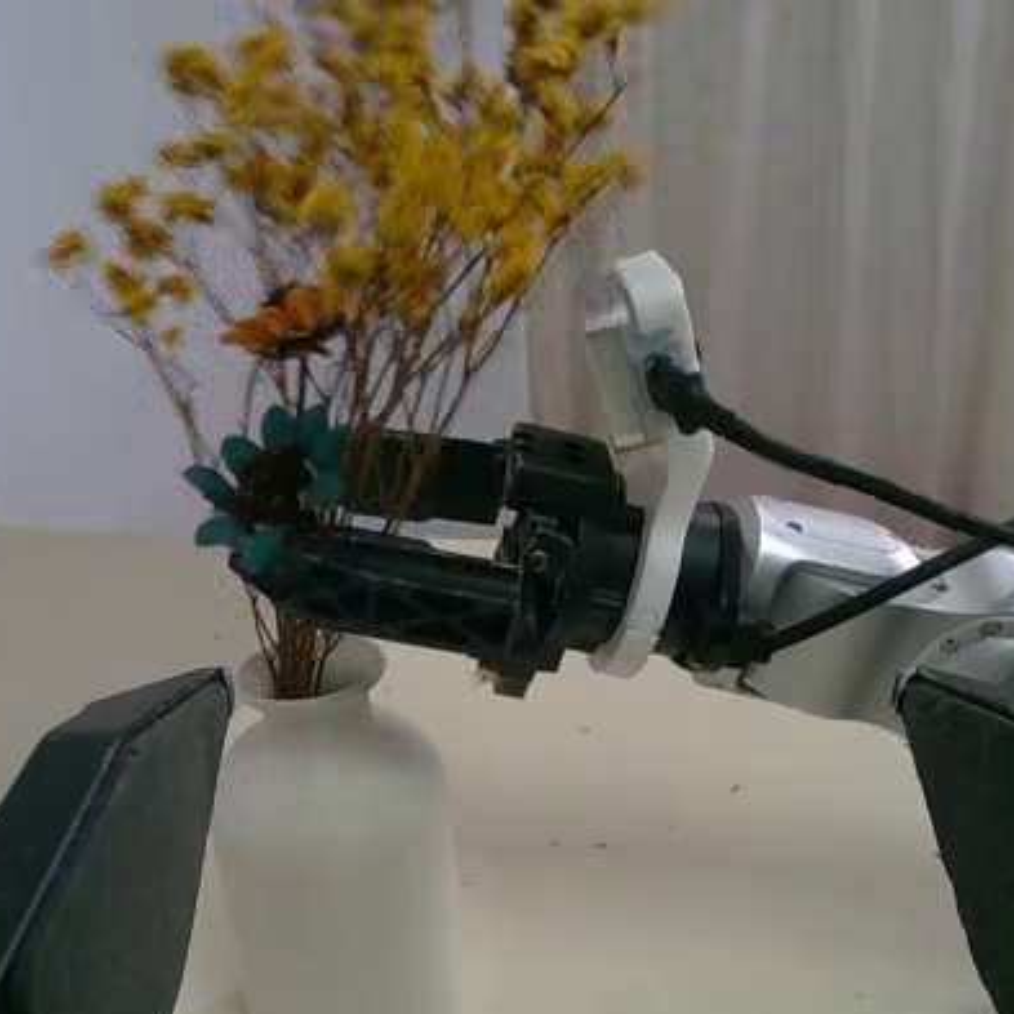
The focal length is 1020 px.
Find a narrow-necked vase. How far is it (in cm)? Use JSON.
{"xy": [341, 878], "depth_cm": 29.3}
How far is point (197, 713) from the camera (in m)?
0.093
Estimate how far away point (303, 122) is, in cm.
23.5
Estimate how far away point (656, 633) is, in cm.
28.8
